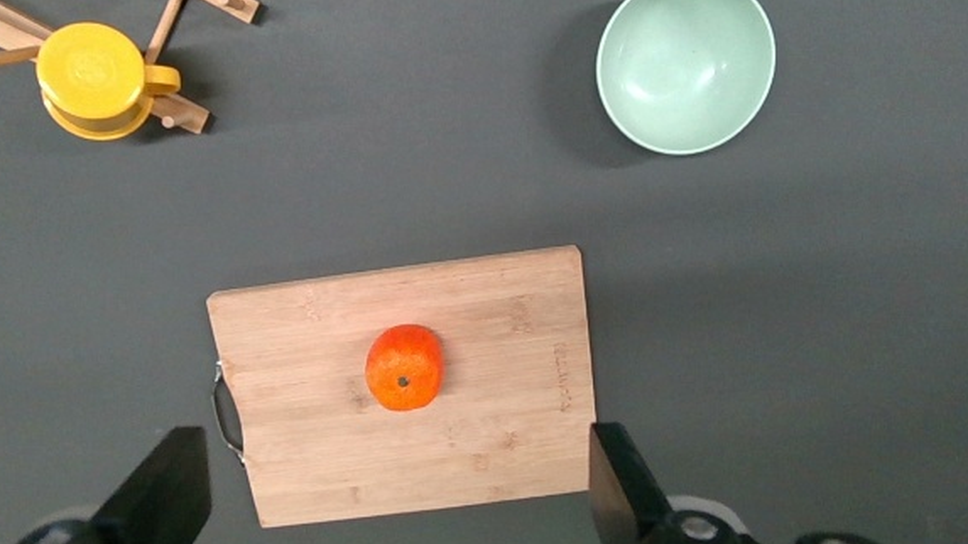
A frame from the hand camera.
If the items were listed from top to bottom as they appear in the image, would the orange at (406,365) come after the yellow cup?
Yes.
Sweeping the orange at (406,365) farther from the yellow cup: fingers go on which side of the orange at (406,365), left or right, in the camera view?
Left.
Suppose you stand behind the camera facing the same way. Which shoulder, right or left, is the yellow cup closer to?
Left.
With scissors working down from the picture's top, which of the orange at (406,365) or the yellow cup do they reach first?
The yellow cup.
